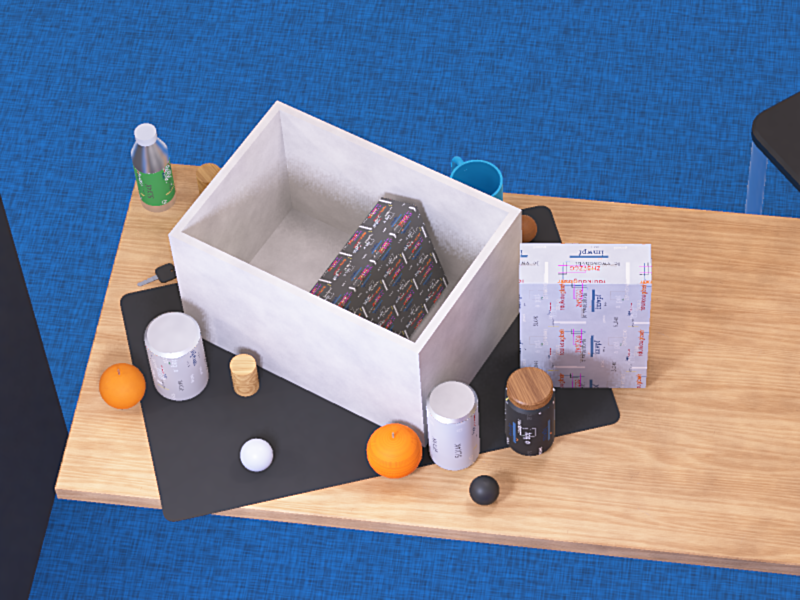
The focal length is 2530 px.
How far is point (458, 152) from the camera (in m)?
4.68
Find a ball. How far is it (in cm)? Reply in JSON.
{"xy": [484, 490], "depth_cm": 326.4}
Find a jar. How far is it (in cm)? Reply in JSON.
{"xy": [530, 411], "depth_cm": 324.3}
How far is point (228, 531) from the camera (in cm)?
422.8
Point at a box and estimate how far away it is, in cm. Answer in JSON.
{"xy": [386, 270], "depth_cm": 334.9}
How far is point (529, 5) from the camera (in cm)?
487.9
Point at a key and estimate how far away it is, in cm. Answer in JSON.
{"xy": [161, 274], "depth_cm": 353.1}
